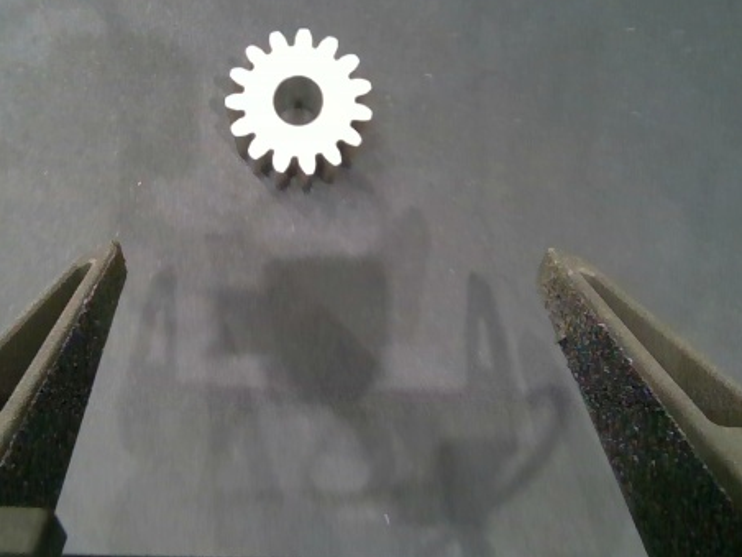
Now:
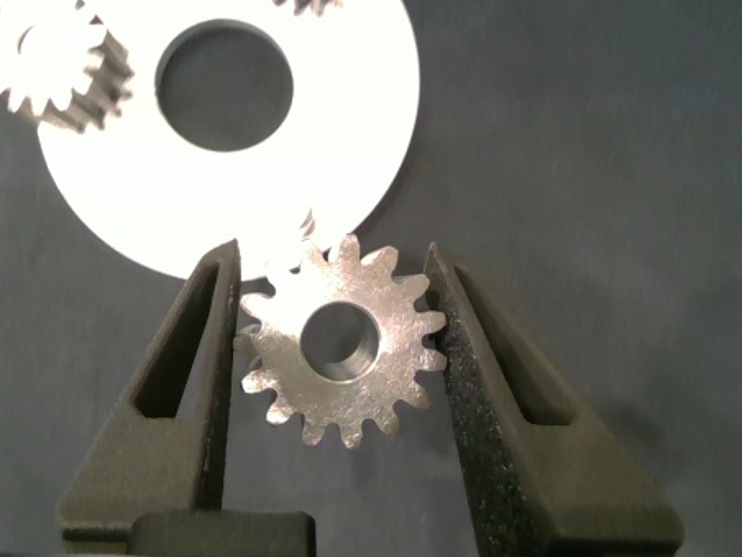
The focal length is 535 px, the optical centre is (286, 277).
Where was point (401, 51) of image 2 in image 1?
out of view
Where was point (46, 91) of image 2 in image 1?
out of view
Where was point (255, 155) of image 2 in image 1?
out of view
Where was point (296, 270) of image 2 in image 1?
moved
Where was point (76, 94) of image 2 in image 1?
out of view
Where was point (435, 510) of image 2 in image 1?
[641, 125]
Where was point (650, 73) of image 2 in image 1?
out of view
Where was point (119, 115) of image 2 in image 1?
out of view
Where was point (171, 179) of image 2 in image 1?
out of view
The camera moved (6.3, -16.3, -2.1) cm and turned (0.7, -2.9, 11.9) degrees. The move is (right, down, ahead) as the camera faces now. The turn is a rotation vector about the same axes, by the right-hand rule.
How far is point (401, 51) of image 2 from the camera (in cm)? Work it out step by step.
In image 1: out of view, so can't triangulate
Estimated depth ≈ 19.6 cm
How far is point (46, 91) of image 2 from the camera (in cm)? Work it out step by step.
In image 1: out of view, so can't triangulate
Estimated depth ≈ 16.6 cm
